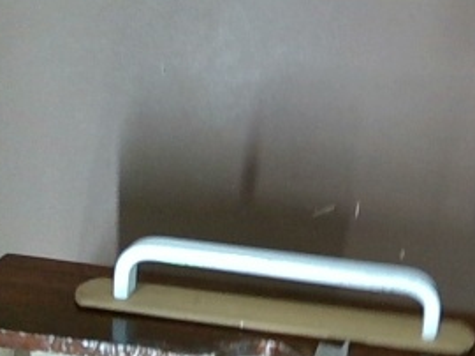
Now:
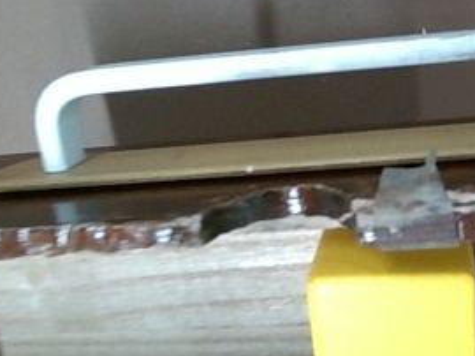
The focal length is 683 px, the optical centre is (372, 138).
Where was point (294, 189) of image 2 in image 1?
[267, 345]
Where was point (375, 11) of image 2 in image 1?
[327, 186]
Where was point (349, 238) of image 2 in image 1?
out of view
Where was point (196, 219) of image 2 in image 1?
out of view
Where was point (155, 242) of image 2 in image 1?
out of view
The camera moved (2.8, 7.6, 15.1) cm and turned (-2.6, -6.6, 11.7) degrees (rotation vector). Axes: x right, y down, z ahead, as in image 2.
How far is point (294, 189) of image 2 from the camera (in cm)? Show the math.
Same point in image 1: (267, 345)
Lens distortion: small
Corrected for the turn = (267, 345) rotated by (2.6, 6.6, -11.7) degrees = (387, 319)
Shift in y = 319 − 189 = 130 px
Pixels from centre = 319 − 138 = 181 px
Depth = (focal length × move down − pixels from centre × move ahead) ÷ shift = (683 × 7.6 − 181 × 15.1) ÷ 130 = (5190.8 − 2733.1) ÷ 130 = 2457.7 ÷ 130 = 18.9 cm
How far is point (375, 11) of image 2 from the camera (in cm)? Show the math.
Same point in image 1: (327, 186)
Lens distortion: small
Corrected for the turn = (327, 186) rotated by (2.6, 6.6, -11.7) degrees = (413, 155)
Shift in y = 155 − 11 = 144 px
Pixels from centre = 155 − 138 = 17 px
Depth = (focal length × move down − pixels from centre × move ahead) ÷ shift = (683 × 7.6 − 17 × 15.1) ÷ 144 = (5190.8 − 256.7) ÷ 144 = 4934.1 ÷ 144 = 34.3 cm
